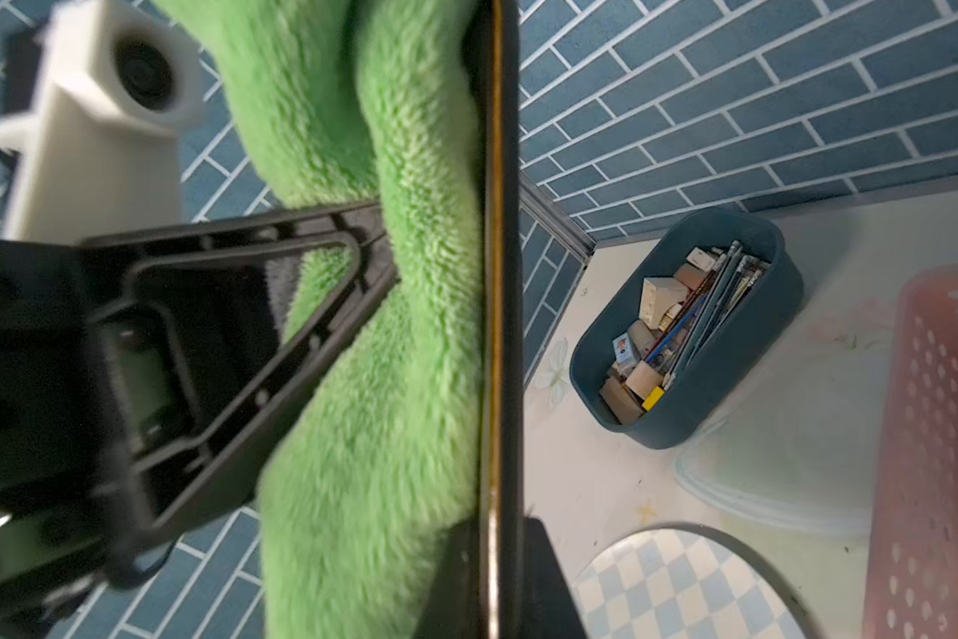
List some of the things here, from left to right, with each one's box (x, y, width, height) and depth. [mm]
teal plastic container: [570, 208, 233, 241]; 453 mm
wooden block: [600, 378, 44, 47]; 525 mm
wooden block: [613, 333, 29, 41]; 556 mm
wooden block: [626, 362, 37, 38]; 512 mm
wooden block: [639, 277, 50, 50]; 554 mm
translucent plastic lid: [675, 299, 218, 238]; 392 mm

